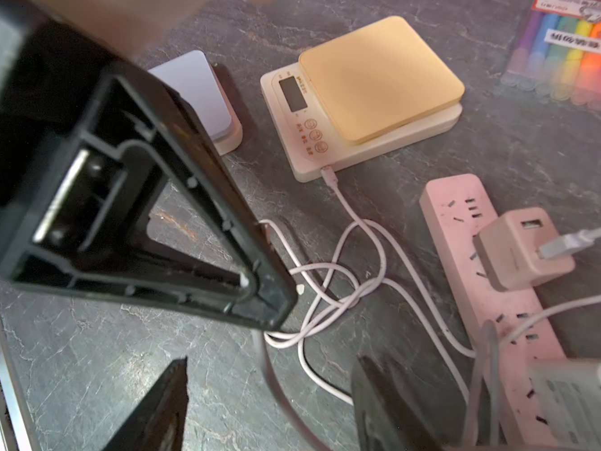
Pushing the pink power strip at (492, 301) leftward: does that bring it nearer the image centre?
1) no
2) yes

2

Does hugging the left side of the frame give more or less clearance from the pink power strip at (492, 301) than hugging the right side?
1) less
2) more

2

